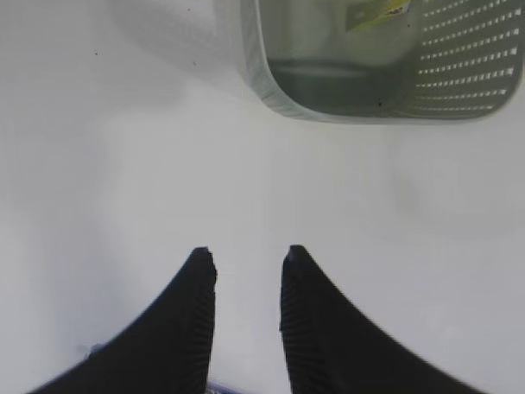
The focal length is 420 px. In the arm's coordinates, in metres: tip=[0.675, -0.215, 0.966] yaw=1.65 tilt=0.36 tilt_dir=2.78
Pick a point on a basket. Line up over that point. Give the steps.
Basket: pixel (266, 75)
Spot straight below the gripper: (200, 182)
Offset right in the picture: about 0.027 m
Offset up in the picture: about 0.063 m
Picture right, in the arm's axes = (cos(yaw), sin(yaw)) = (cos(1.65), sin(1.65)) = (-0.079, 0.997)
Picture up, in the arm's axes = (-sin(yaw), cos(yaw)) = (-0.997, -0.079)
Move = offset right * picture right + offset up * picture up = 0.027 * (-0.079, 0.997) + 0.063 * (-0.997, -0.079) = (-0.065, 0.022) m
Goal = tip + move = (0.675, -0.215) + (-0.065, 0.022) = (0.610, -0.193) m
Length of the move = sqrt((-0.065)^2 + 0.022^2) = 0.069 m
Lined up already (within 0.02 m)? 0.069 >= 0.02, so no
